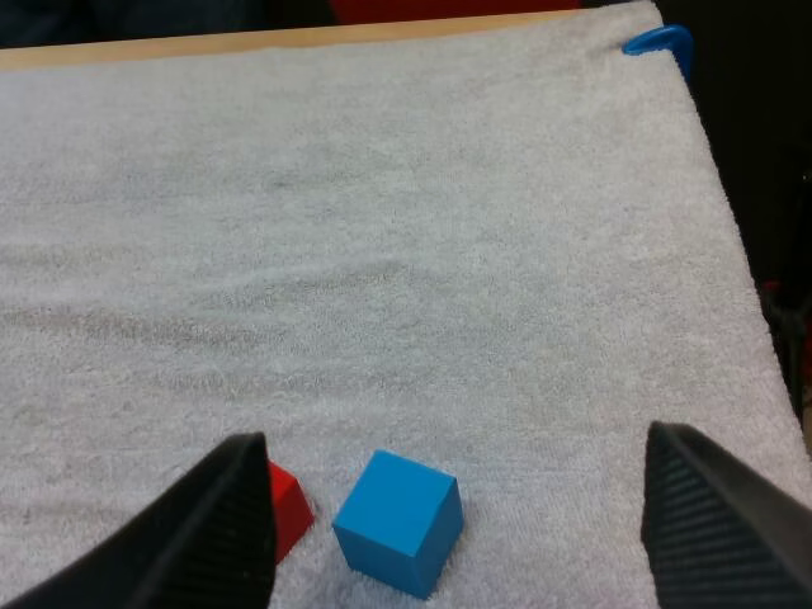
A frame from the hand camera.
In the real world, how wide is the blue cube at 395,523, in cm? Tell me briefly.
=> About 5.1 centimeters, judging by the image.
Which one is more in the foreground, the mat at 381,254 or the blue cube at 395,523? Tell me briefly.
=> The blue cube, I think.
Quick one: depth of the red cube at 292,506, in cm? Answer in a sentence.
=> The depth is 33.3 centimeters.
